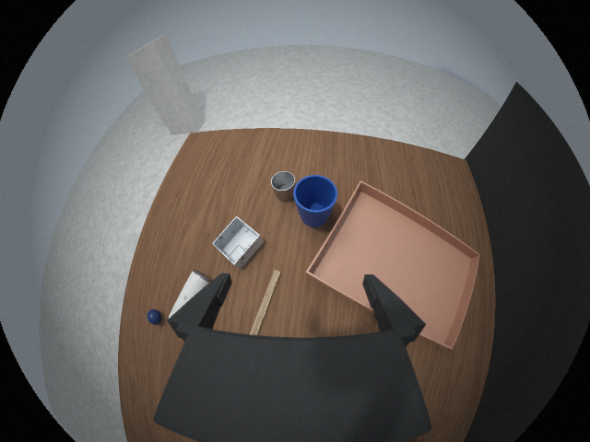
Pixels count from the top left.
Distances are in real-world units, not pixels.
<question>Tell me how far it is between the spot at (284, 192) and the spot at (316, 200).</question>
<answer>around 8 cm</answer>
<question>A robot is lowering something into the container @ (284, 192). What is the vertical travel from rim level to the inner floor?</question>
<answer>around 5 cm</answer>
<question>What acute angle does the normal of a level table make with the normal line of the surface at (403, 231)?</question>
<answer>around 0 degrees</answer>
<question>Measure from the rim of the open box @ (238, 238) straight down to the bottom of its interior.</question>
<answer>around 4 cm</answer>
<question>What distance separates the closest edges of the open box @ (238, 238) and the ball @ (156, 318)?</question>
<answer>around 23 cm</answer>
